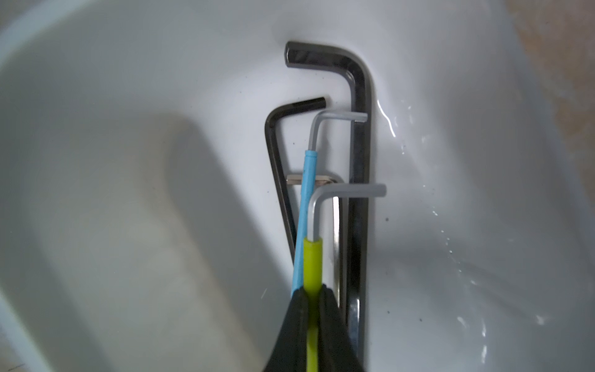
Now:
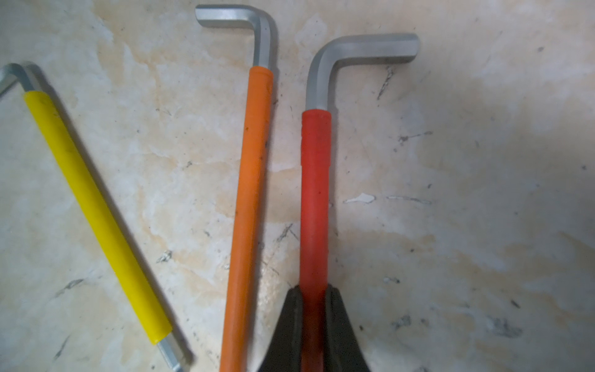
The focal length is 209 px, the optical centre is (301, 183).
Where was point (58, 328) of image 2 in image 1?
out of view
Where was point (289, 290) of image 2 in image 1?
moved
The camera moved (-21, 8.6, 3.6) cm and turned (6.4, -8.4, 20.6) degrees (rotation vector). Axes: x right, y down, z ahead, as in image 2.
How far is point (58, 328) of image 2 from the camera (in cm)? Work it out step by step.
In image 1: out of view, so can't triangulate
Estimated depth ≈ 10.2 cm
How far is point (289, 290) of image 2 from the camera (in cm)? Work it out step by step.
In image 1: it moved, so can't triangulate
Estimated depth ≈ 9.1 cm
